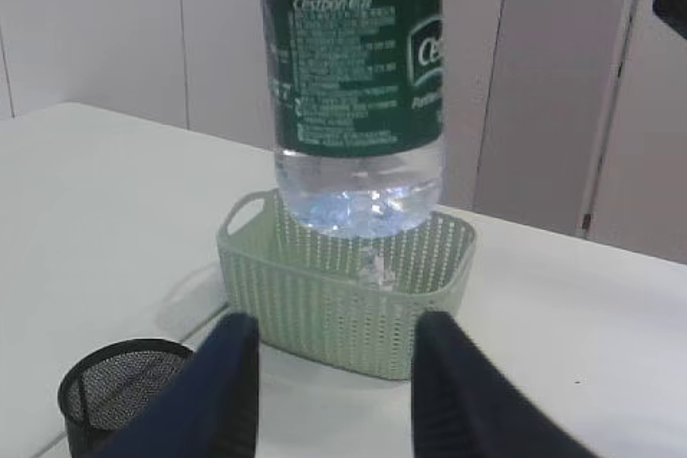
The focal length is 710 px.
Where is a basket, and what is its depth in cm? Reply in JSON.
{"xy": [291, 276], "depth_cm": 55.0}
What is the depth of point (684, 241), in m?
1.735
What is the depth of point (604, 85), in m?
1.672
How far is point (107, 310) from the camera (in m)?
0.649
